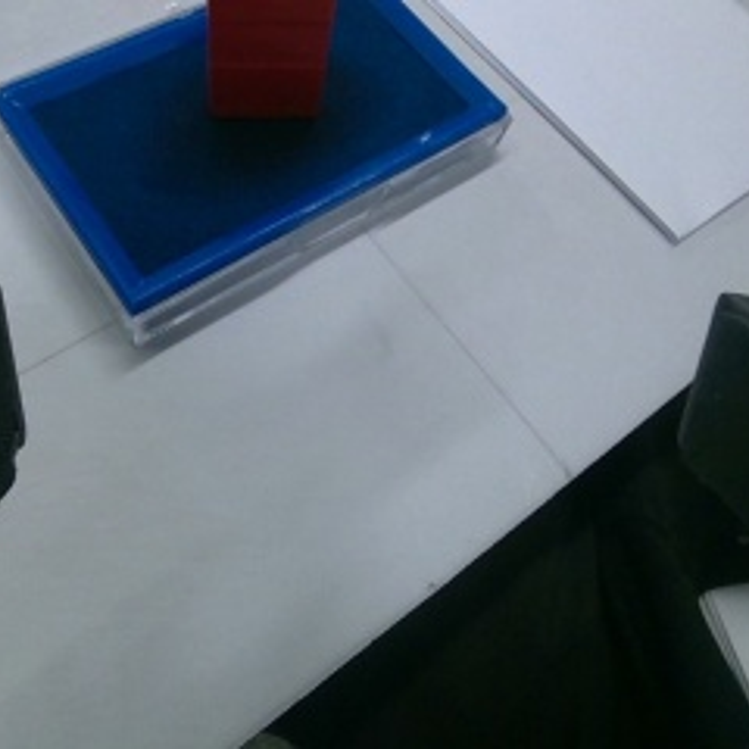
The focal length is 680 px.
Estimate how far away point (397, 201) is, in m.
0.21
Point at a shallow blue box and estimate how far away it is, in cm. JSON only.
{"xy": [201, 201], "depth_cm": 18.8}
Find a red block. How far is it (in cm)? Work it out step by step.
Position in the image: (269, 35)
Edge pixels: (210, 59), (326, 59)
Size in pixels = 326 - 210 = 116 px
True size ≈ 3.2 cm
Distance from the camera = focal length × true size / size in pixels = 680 × 3.2 / 116 = 18.8 cm
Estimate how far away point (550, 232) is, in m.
0.21
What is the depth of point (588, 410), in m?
0.19
